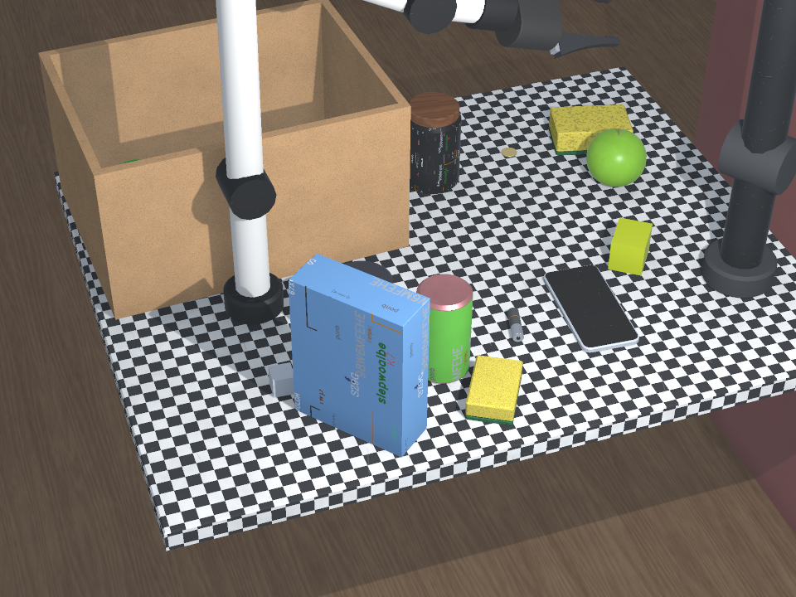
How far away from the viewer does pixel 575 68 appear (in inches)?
142.22

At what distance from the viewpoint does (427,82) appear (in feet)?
11.677

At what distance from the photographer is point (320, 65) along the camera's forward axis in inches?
83.96

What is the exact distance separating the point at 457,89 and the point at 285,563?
1473 millimetres

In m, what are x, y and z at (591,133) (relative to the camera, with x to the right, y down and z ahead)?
(0.277, -0.237, 2.156)

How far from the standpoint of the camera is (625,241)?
1948 millimetres

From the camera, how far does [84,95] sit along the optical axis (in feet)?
6.610

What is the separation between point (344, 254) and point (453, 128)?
0.234 meters

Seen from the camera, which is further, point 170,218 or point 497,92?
point 497,92

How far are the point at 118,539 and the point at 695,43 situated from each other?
6.552ft

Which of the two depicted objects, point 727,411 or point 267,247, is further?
point 727,411

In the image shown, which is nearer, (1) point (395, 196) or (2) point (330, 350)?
(2) point (330, 350)

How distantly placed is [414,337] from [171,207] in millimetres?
385

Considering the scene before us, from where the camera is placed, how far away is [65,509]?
251.8 centimetres

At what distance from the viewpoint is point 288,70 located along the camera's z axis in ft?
6.946

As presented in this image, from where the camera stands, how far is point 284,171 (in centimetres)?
185.5

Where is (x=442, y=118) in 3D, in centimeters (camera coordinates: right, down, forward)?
(6.0, -24.2, 202.2)

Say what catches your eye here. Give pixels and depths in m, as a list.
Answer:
- block [281,380]: 1.770 m
- sponge [584,126]: 2.166 m
